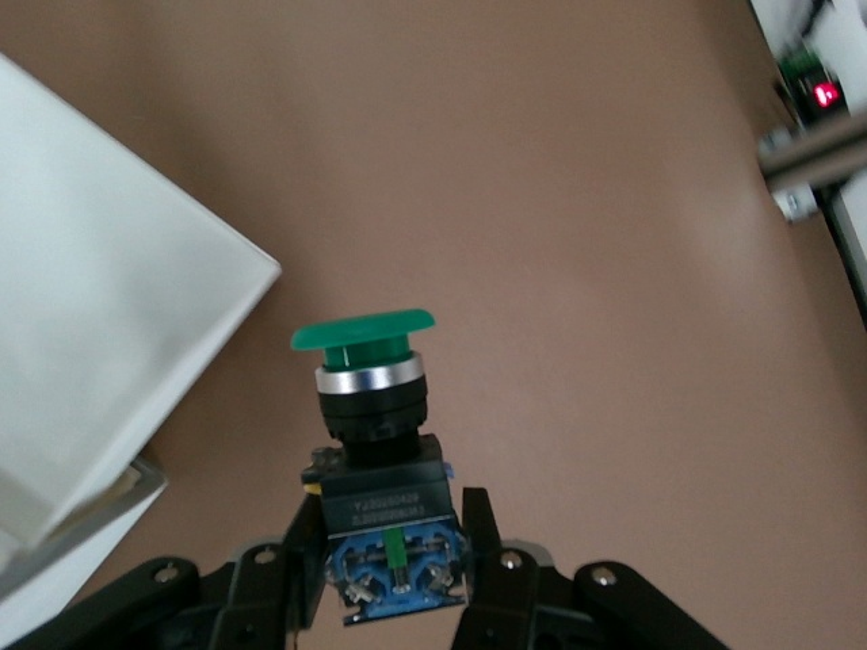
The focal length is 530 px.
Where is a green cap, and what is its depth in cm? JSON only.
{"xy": [362, 328], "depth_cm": 13.7}
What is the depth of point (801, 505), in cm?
46.1
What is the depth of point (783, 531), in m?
0.459
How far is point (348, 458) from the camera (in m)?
0.140
